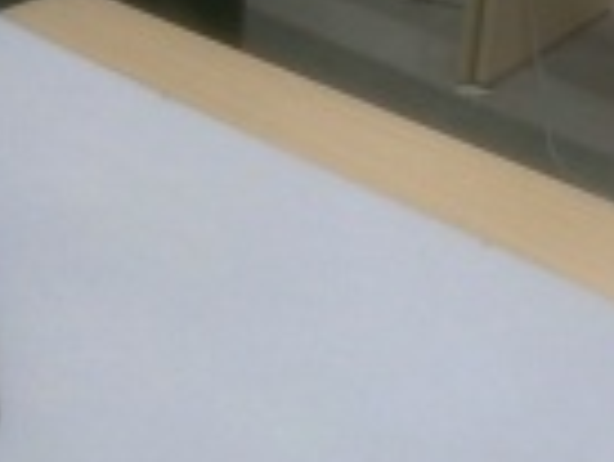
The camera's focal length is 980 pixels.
Query: Could you check which is nearer to the camera, the point at (x=553, y=123) or the point at (x=194, y=343)?
Result: the point at (x=194, y=343)
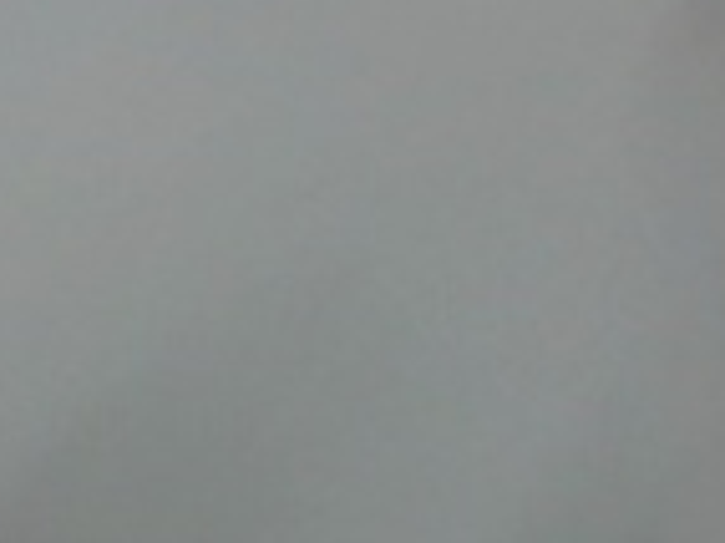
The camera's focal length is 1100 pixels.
Query: Could you check which is nearer to the camera, the point at (x=261, y=124) or the point at (x=692, y=469)?
Result: the point at (x=692, y=469)
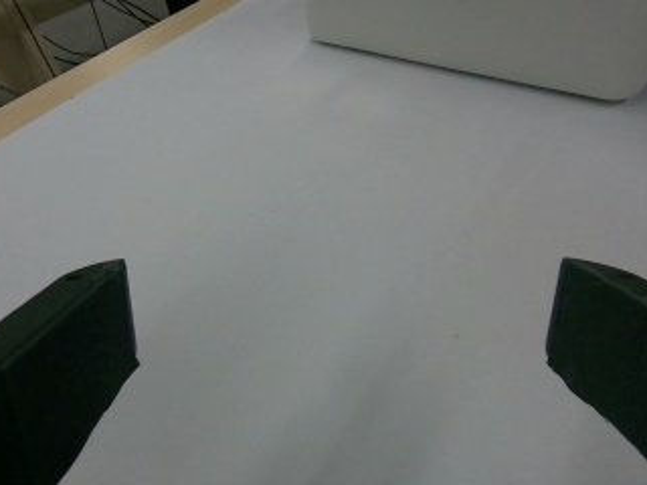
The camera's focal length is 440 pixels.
Query: Could you check which is nearer to the camera, the point at (x=591, y=374) or the point at (x=104, y=461)?
Result: the point at (x=591, y=374)
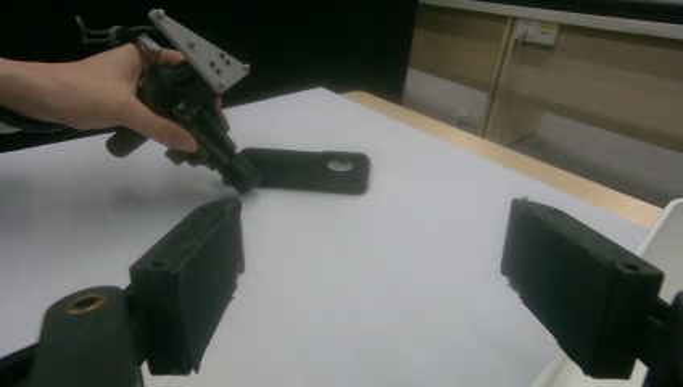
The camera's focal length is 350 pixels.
Query: Could you check which is nearer to the camera, the point at (x=279, y=58) or the point at (x=271, y=362)?
Result: the point at (x=271, y=362)
